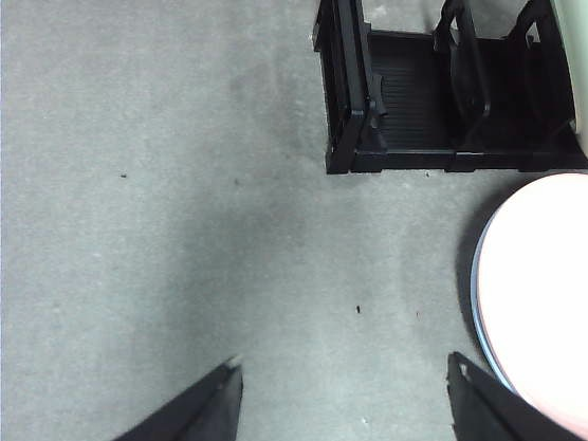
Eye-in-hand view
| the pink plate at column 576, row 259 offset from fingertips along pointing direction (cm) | 24.4 |
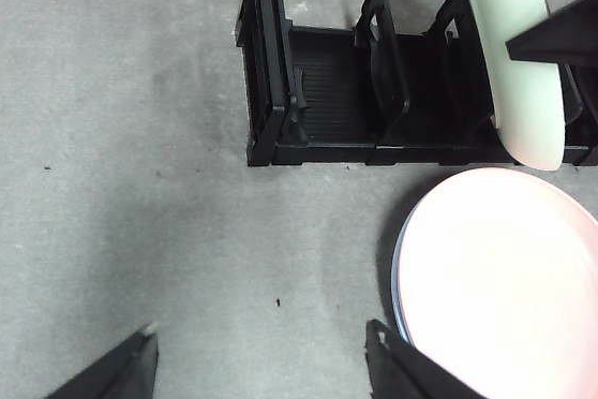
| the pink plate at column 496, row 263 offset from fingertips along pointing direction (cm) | 23.4 |
